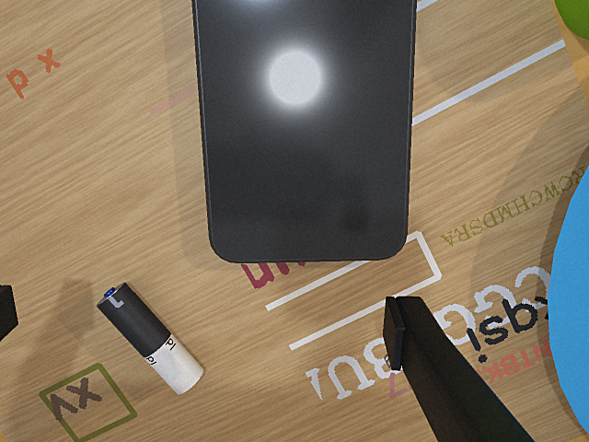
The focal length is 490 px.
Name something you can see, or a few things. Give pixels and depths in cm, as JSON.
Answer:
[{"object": "phone", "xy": [306, 127], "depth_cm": 17.9}, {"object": "battery", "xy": [150, 338], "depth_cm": 19.6}]

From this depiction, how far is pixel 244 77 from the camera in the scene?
175 millimetres

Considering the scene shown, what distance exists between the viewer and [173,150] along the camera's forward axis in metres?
0.190

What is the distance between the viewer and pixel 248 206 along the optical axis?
7.37 inches

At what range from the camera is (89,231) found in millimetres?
198

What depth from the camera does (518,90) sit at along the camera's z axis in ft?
0.604

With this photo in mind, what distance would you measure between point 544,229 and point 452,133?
5.5 cm

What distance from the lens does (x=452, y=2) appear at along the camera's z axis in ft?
0.577

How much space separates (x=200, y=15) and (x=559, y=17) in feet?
0.421

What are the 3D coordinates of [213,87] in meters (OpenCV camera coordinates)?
(-0.029, -0.047, 0.176)

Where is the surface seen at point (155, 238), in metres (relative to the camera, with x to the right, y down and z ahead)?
(-0.056, 0.007, 0.199)

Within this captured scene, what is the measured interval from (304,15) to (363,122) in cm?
4.2

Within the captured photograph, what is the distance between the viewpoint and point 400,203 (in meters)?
0.187

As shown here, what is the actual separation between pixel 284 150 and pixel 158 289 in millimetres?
79

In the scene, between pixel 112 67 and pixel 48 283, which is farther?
pixel 48 283

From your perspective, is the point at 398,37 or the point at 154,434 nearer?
the point at 398,37

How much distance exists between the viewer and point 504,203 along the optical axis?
19.5cm

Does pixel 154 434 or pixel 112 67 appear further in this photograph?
pixel 154 434
